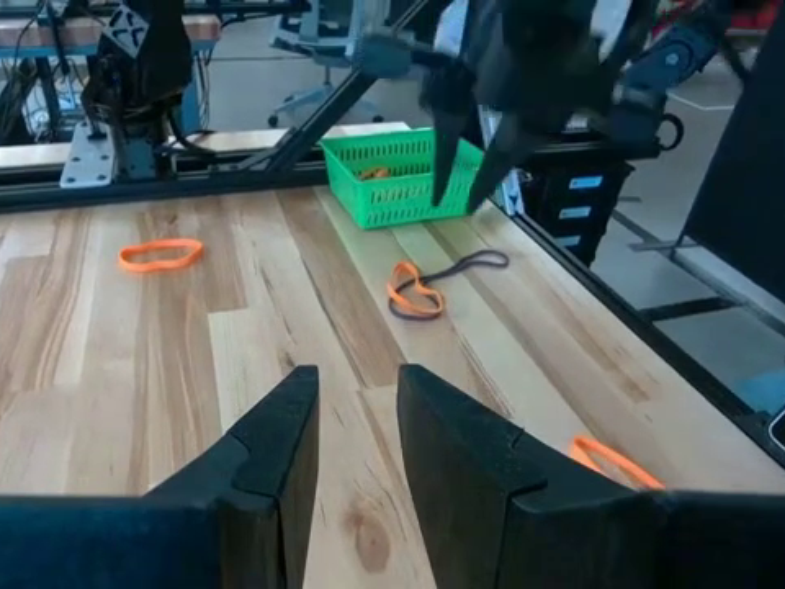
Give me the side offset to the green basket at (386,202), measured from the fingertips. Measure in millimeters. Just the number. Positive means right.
55
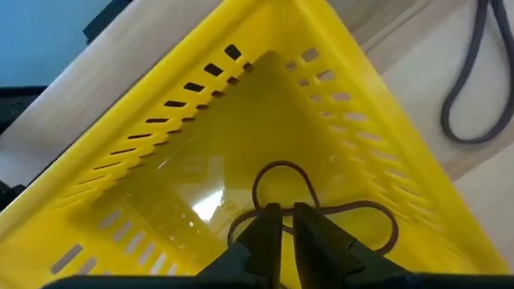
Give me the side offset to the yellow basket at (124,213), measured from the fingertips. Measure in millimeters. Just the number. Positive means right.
-70
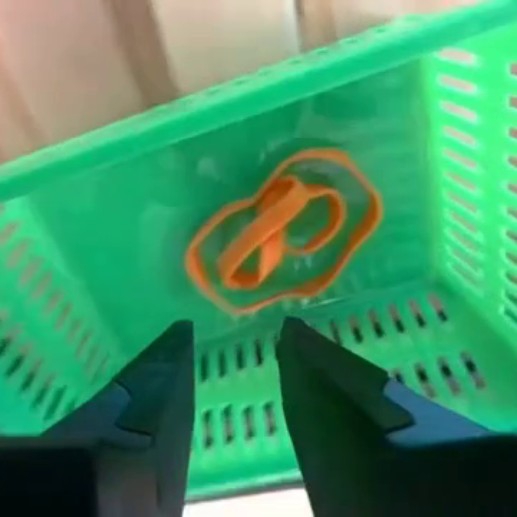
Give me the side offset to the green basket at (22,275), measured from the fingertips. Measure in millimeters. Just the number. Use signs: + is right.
-65
